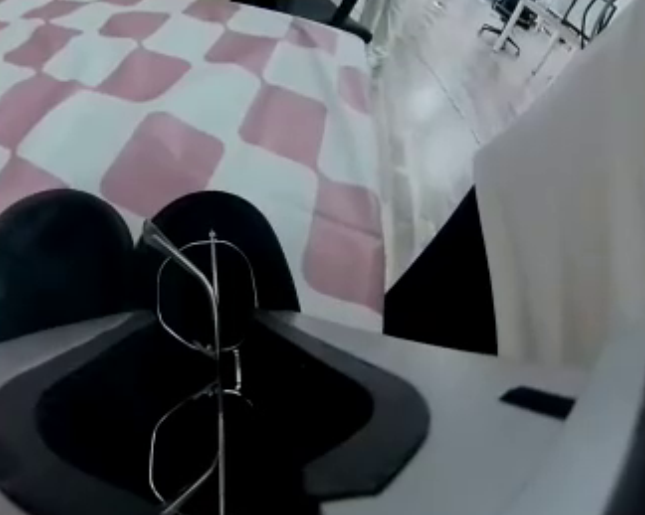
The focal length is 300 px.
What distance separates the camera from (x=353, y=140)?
0.802ft

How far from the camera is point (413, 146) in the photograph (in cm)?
157.1

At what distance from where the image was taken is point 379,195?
22.9 cm

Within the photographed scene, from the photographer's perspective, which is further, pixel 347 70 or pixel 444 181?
pixel 444 181

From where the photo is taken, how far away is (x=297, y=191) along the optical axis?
0.200 meters

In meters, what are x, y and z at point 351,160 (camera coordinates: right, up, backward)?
(0.025, 0.073, -0.233)

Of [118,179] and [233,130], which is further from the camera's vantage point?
[233,130]

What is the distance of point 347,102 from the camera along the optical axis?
26.6 cm

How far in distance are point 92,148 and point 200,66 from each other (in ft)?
0.444

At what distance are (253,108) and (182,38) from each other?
0.131m

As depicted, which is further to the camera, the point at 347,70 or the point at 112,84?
the point at 347,70

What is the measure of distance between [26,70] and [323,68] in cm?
30.1

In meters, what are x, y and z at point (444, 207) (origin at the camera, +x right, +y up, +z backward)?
(0.568, 0.204, -1.457)

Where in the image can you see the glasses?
(221,382)

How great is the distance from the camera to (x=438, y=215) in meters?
1.422

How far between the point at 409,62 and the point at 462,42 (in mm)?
1150

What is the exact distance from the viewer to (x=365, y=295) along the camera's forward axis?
0.622 ft

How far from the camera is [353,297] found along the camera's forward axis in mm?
186
